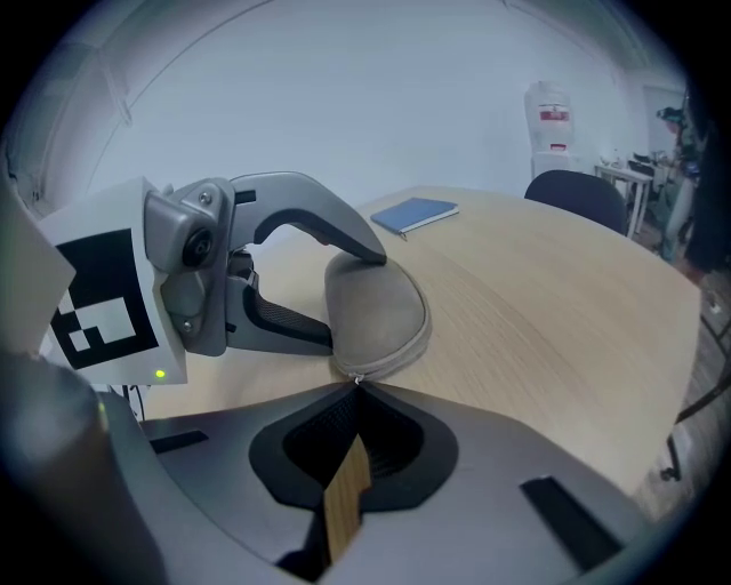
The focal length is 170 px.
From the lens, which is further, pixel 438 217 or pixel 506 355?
pixel 438 217

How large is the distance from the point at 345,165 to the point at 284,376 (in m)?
0.822

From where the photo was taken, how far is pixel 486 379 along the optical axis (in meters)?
0.096

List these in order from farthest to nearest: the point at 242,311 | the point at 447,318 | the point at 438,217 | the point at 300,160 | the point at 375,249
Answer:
the point at 300,160
the point at 438,217
the point at 447,318
the point at 375,249
the point at 242,311

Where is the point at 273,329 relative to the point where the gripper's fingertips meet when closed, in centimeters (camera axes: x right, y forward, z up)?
(-5.6, 0.7, 2.7)

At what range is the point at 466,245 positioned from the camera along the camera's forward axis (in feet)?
0.723

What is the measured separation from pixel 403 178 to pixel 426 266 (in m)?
0.719

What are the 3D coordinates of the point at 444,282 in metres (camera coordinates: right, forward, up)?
(0.092, 0.182, 0.012)

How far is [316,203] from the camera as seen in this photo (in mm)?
94

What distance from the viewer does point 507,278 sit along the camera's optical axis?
0.150 metres

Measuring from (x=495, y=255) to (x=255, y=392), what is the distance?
0.320 m

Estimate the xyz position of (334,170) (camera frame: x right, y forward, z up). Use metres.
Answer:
(-0.127, 0.668, 0.544)

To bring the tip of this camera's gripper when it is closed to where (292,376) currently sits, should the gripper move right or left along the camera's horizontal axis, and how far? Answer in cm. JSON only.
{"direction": "left", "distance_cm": 6.1}

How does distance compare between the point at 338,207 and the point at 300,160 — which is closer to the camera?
the point at 338,207

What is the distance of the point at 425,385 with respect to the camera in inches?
4.36

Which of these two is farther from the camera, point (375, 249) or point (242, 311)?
point (375, 249)

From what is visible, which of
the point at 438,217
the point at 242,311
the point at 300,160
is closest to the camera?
the point at 242,311

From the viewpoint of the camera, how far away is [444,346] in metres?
0.127

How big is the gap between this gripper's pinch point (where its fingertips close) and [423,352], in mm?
61

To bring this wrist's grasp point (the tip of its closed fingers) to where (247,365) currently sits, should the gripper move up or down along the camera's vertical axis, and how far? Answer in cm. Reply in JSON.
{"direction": "down", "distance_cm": 4.0}

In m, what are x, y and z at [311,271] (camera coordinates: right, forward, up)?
(-0.105, 0.341, 0.045)

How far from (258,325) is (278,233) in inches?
32.91

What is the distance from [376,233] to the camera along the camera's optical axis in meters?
0.372

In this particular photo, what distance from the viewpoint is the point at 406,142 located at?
0.615m

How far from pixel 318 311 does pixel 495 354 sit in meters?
0.201

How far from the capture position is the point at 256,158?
572 mm

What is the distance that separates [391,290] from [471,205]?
14.27 inches
